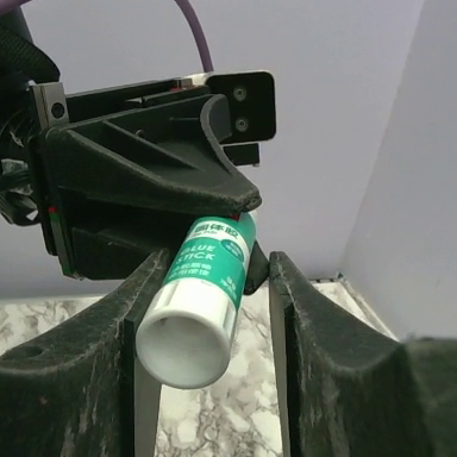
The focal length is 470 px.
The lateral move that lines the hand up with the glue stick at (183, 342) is 0.6 centimeters to the left.
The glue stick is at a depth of 9.3 centimeters.
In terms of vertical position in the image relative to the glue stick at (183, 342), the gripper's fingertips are further up.
